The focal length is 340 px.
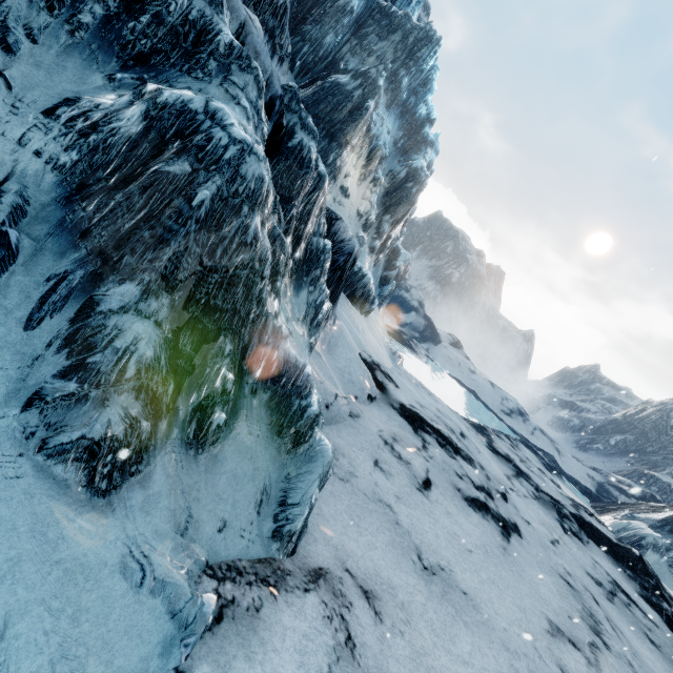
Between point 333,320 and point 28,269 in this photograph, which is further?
point 333,320

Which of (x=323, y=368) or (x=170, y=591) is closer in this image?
(x=170, y=591)

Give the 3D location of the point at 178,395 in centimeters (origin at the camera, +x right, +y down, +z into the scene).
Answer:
(-136, 51, 289)

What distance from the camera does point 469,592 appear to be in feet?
18.1

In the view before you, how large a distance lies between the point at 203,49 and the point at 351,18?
17901 mm

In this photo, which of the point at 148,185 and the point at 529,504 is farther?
the point at 529,504

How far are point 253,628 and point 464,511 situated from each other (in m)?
6.69

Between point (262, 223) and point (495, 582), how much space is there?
24.8ft

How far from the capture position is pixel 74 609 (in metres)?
1.89

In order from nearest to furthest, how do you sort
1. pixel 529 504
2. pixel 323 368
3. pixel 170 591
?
pixel 170 591 < pixel 323 368 < pixel 529 504

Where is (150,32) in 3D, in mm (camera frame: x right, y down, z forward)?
(-1667, -2733, 3021)

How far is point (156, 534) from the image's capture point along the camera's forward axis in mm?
2531

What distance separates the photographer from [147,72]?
3.00 meters

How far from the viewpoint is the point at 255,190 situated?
2.88 m

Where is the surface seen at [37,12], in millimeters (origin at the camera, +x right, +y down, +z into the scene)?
(-2273, -2465, 2557)

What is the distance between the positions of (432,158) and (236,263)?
23.7m

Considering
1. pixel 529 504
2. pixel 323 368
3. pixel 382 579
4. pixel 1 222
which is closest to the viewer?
pixel 1 222

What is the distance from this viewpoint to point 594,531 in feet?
45.4

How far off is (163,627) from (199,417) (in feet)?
4.79

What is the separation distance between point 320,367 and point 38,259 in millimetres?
5990

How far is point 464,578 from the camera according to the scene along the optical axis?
5.73 meters

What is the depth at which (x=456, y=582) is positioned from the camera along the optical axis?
551 cm

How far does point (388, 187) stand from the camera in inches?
747
